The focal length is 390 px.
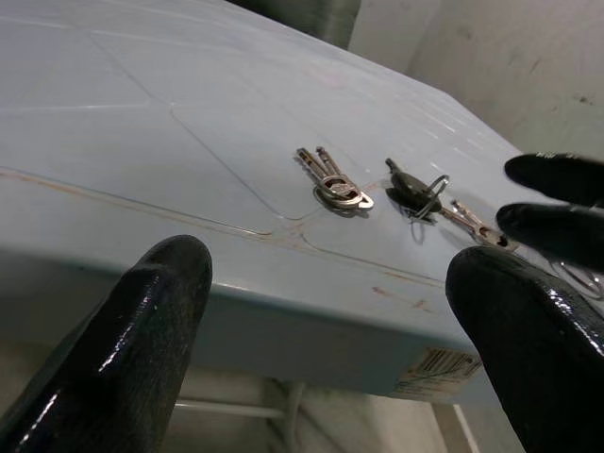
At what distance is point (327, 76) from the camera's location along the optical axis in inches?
18.71

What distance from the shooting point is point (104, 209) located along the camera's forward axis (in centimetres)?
12.6

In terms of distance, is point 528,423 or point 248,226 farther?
point 248,226

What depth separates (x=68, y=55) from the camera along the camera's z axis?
22.1 cm

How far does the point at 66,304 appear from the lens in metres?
0.110

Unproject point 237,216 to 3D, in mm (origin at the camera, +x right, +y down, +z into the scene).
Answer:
(-29, -4, 156)

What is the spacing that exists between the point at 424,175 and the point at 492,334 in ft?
0.762

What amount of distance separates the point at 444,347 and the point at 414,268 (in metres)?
0.041

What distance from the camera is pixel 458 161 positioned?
0.380 meters

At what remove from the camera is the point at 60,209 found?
11.8 centimetres

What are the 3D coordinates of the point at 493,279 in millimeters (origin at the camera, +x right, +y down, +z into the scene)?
(40, 12, 82)

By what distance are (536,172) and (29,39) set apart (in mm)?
323

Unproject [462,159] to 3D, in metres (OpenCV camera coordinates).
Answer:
(0.162, -0.069, 0.397)

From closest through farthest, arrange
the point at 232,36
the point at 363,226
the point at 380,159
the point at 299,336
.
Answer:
the point at 299,336 → the point at 363,226 → the point at 380,159 → the point at 232,36

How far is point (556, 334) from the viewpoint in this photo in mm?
64

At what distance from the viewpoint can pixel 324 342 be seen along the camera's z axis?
0.137 meters

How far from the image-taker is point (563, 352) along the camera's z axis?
0.206 ft

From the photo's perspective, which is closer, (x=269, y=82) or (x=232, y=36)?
(x=269, y=82)

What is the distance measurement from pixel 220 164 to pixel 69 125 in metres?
0.065

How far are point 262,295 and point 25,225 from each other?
0.072m

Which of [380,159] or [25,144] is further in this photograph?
[380,159]

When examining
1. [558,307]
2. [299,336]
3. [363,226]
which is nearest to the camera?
[558,307]

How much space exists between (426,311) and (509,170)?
0.507ft
